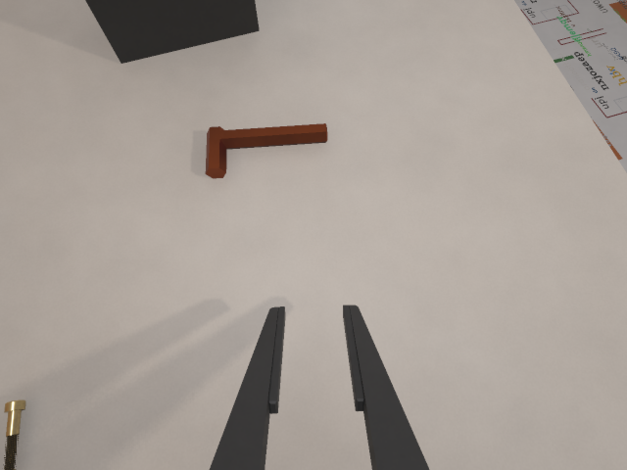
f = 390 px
Estimate the distance from the camera to the bolt at (13, 431).
1. 0.137 m
2. 0.250 m
Answer: 1. 0.137 m
Which sits closer to the camera, the surface at (592, 19) or the surface at (308, 294), in this frame?
1. the surface at (308, 294)
2. the surface at (592, 19)
Answer: 1. the surface at (308, 294)
distance from the bolt at (13, 431) to the hex key at (256, 140)?
1. 0.147 m
2. 0.228 m
3. 0.554 m
4. 0.356 m
Answer: 1. 0.147 m
Please determine whether the surface at (111, 124) is closer to the camera than the surface at (374, 331).
1. No
2. Yes
Answer: 1. No
Can you tell how far the surface at (530, 383) is from the camera?
1. 0.070 m
2. 0.147 m
Answer: 2. 0.147 m
What is the depth value of the surface at (385, 283)?
1. 0.163 m
2. 0.358 m
Answer: 1. 0.163 m
Next, the distance between the surface at (308, 294) and the surface at (111, 124).
1. 0.133 m
2. 0.031 m
3. 0.065 m
Answer: 1. 0.133 m
Tell me how far into the scene the hex key at (256, 140) sits, measured from the camera.
1. 0.185 m
2. 0.093 m
3. 0.047 m
4. 0.368 m
Answer: 1. 0.185 m
